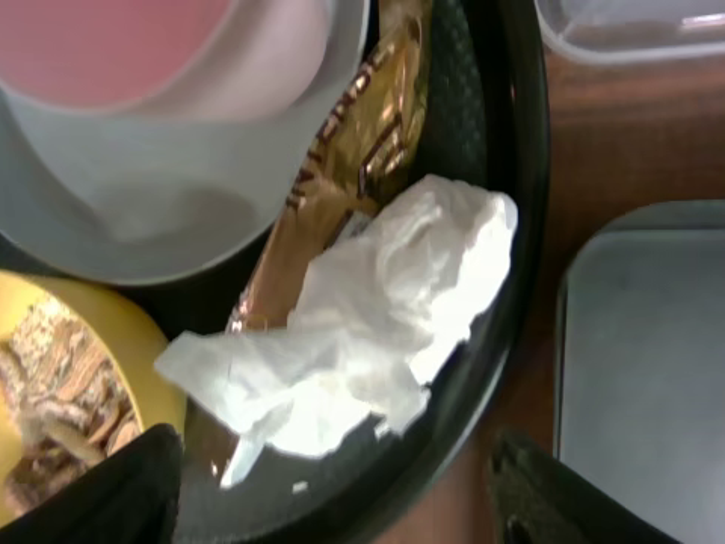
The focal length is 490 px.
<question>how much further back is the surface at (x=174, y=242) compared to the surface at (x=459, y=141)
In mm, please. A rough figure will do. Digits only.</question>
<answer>25</answer>
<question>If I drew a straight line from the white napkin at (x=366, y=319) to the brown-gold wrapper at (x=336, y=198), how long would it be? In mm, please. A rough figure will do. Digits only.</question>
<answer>41</answer>
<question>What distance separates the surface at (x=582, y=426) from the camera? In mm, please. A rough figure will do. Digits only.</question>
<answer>170</answer>
